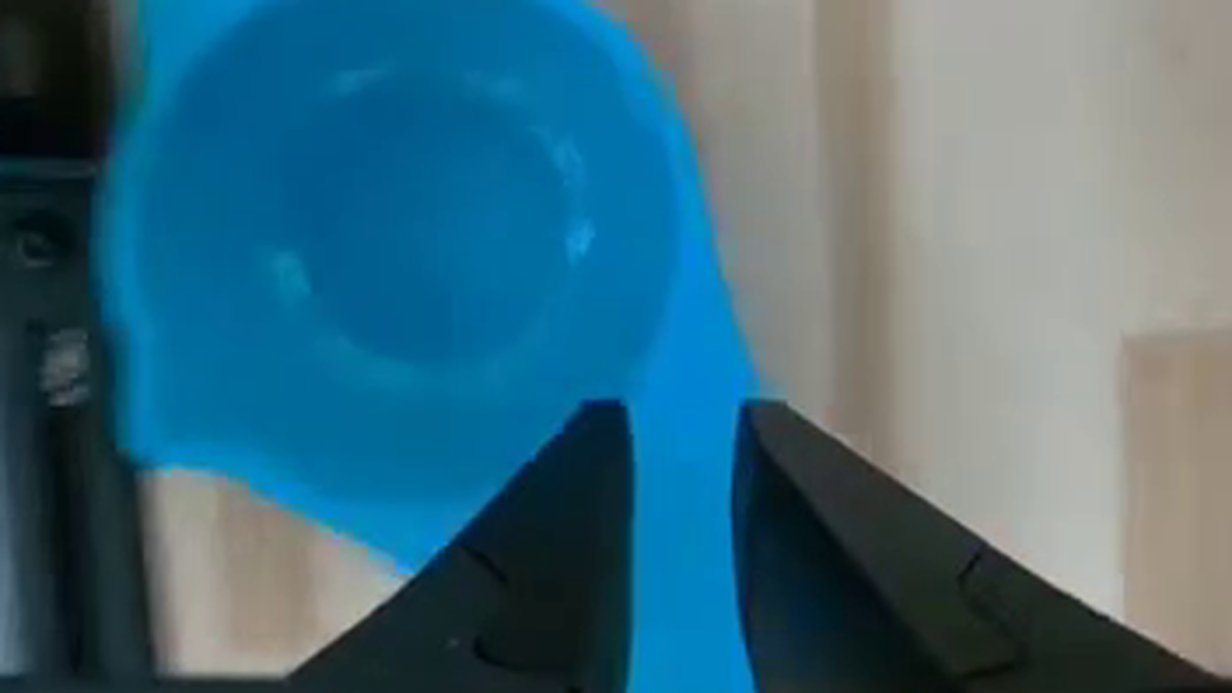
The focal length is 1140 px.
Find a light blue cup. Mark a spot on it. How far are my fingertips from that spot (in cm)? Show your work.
Where the fingertips would meet: at (688, 451), depth ≈ 10.9 cm
Light blue cup: at (411, 257), depth ≈ 15.9 cm
Ahead = object depth - fingertip depth = 15.9 - 10.9 = 5.0 cm
Right of the fingertips ≈ -3.4 cm
Down from the fingertips ≈ -1.8 cm
Total distance = sqrt(ahead^2 + right^2 + down^2) = sqrt(5.0^2 + (-3.4)^2 + (-1.8)^2) = 6.3 cm
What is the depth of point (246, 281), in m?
0.154
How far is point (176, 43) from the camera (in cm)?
14.6
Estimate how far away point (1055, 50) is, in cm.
16.4
